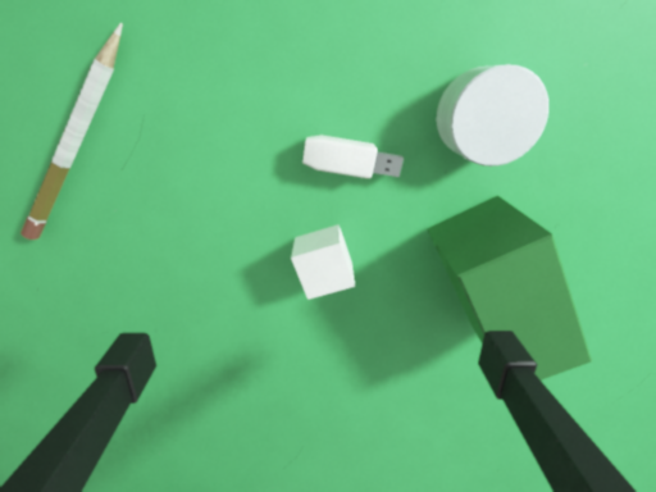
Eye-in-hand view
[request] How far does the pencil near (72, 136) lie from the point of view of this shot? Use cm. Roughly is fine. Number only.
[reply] 15
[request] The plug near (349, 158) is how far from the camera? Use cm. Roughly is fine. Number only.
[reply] 15
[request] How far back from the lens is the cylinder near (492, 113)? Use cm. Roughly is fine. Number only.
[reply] 14
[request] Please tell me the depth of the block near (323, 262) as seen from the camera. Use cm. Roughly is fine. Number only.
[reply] 16
